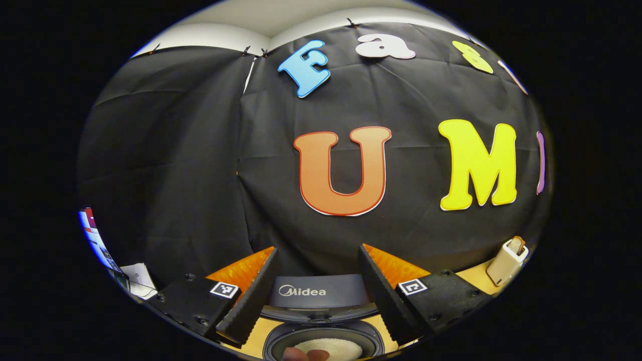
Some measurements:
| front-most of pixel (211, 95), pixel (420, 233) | pixel (420, 233) |
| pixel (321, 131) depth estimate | 49.8cm |
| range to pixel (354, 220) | 45.2cm |
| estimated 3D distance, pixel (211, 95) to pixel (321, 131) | 55.4cm |
